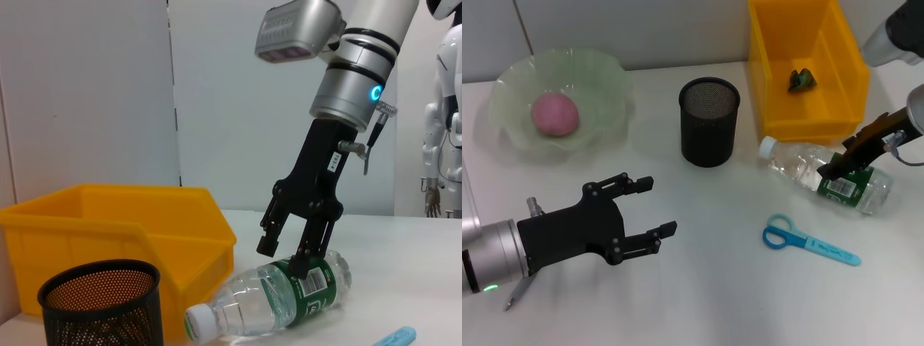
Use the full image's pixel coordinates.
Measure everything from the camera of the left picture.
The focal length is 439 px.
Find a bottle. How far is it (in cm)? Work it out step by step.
Location: (278, 295)
Opposite edges: (258, 267), (277, 330)
Size in pixels = sqrt((277 - 258)^2 + (330 - 267)^2) = 66 px
Physical size ≈ 6.0 cm
Depth = focal length * physical size / size in pixels = 439 * 6.0 / 66 = 39.9 cm
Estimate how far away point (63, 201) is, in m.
0.551
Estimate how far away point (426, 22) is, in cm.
224.4
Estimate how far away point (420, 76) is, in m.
2.304
